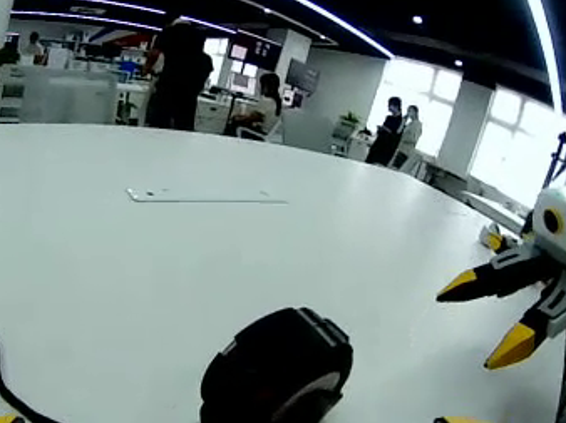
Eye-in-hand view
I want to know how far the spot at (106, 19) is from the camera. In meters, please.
about 5.409 meters

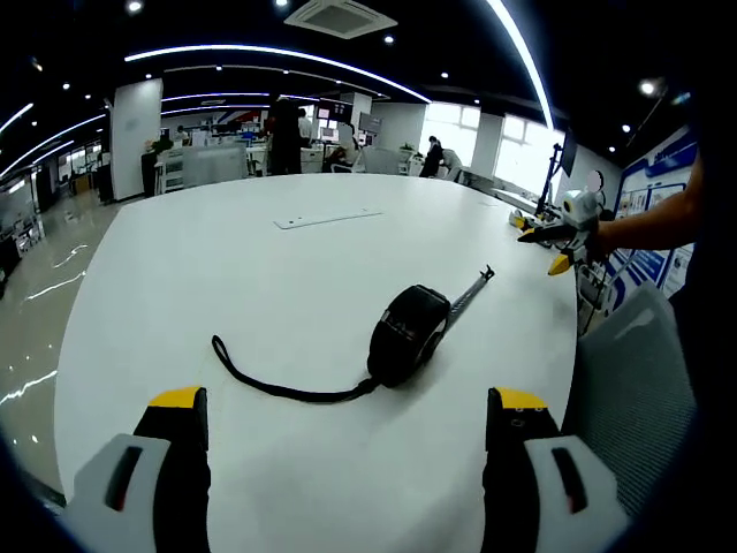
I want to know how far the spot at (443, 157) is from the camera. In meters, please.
about 4.407 meters

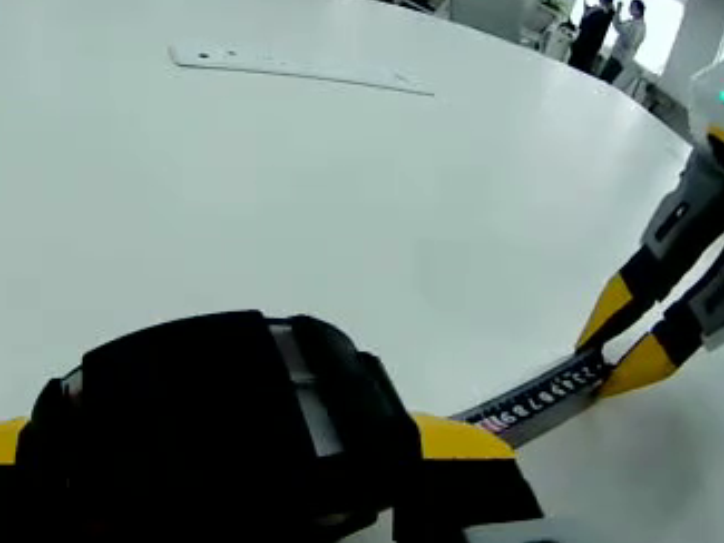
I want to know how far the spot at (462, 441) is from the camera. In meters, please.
about 0.103 meters

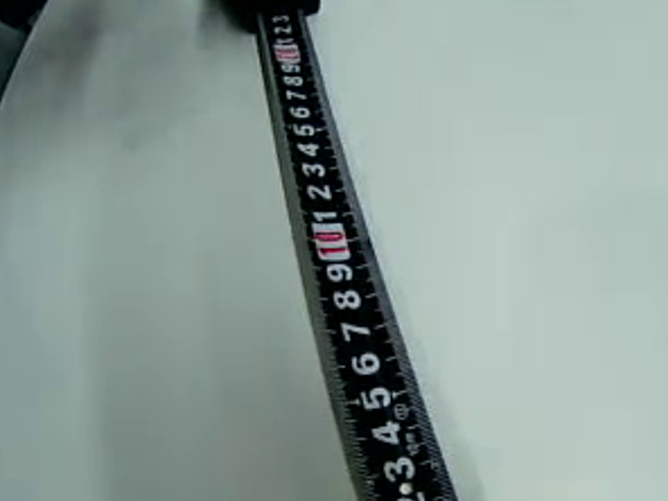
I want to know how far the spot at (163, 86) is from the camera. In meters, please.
about 0.218 meters

